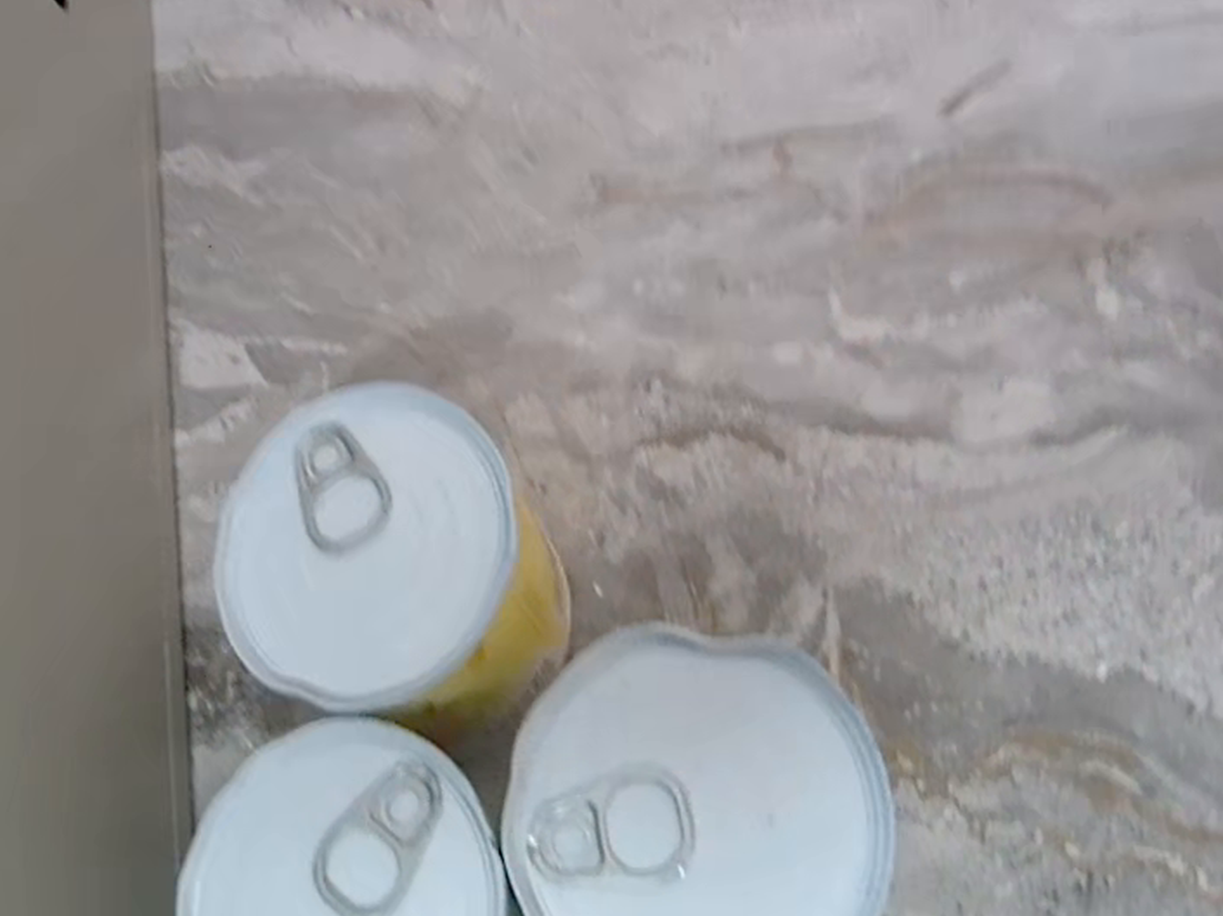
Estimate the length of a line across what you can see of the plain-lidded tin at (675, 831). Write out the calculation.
Real span ≈ 7.4 cm
Edge pixels: (506, 808), (890, 861)
Span in the image = sqrt((890 - 506)^2 + (861 - 808)^2) = 388 px
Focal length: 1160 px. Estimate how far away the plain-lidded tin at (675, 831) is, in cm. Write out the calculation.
Distance = focal length * real span / span in the image = 1160 * 7.4 / 388 = 22.1 cm
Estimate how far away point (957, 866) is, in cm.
26.5
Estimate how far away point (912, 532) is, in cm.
29.2
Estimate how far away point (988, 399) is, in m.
0.30
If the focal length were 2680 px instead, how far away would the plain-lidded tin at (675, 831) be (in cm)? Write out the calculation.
Distance = focal length * real span / span in the image = 2680 * 7.4 / 388 = 51.1 cm
